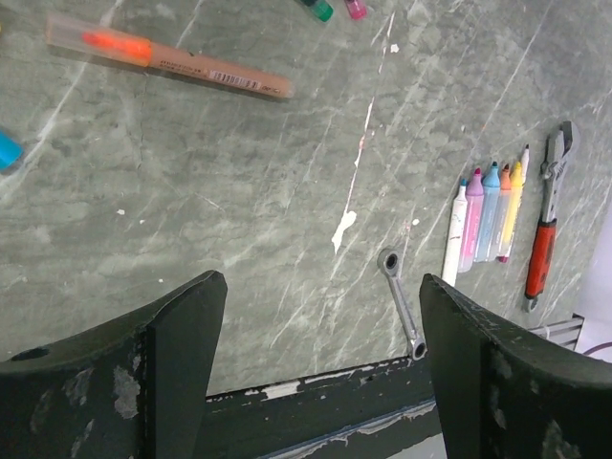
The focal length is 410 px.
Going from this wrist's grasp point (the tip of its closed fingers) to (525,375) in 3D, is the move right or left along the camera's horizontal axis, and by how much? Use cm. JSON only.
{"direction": "right", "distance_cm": 2.9}

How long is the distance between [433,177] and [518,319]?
1.038ft

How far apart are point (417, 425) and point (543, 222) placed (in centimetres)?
29.1

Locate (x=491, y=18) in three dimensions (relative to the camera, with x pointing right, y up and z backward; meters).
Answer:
(0.159, 0.182, -0.342)

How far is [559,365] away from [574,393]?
0.063 ft

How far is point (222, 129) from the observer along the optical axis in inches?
9.14

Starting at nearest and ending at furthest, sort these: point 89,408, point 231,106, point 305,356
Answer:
point 89,408, point 231,106, point 305,356

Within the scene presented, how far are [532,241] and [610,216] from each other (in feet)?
1.096

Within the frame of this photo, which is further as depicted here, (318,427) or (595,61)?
(595,61)

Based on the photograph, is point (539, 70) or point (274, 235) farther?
point (539, 70)

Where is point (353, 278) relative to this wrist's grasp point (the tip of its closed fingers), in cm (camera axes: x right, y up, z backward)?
(3.2, -2.1, -17.8)

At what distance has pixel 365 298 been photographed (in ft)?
1.122

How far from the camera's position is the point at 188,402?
115 mm

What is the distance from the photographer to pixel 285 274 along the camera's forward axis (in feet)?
0.938

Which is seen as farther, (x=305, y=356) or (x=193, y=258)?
(x=305, y=356)

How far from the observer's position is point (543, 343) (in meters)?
0.081

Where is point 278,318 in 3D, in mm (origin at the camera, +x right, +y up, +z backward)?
(-19, -63, -293)

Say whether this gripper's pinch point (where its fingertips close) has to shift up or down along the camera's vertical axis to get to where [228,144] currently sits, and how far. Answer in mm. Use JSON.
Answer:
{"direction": "up", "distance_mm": 66}

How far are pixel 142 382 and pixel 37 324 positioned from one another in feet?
0.494

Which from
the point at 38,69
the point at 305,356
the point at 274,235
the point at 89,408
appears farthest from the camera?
the point at 305,356

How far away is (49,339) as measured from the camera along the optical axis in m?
0.211

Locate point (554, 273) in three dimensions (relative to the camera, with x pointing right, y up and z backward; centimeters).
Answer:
(37.0, -6.6, -58.4)

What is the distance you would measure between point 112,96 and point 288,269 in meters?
0.147

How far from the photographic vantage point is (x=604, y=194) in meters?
0.628

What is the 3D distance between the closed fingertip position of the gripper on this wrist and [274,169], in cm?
12.5

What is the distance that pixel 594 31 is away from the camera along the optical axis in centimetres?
45.9

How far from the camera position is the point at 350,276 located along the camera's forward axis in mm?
324
